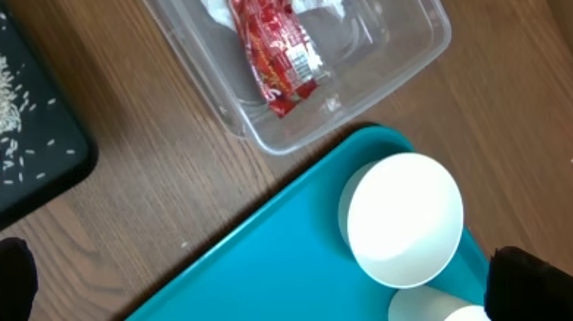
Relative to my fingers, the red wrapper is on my right.
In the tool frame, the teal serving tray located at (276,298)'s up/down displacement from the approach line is 29 cm down.
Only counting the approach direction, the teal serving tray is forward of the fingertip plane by 24 cm.
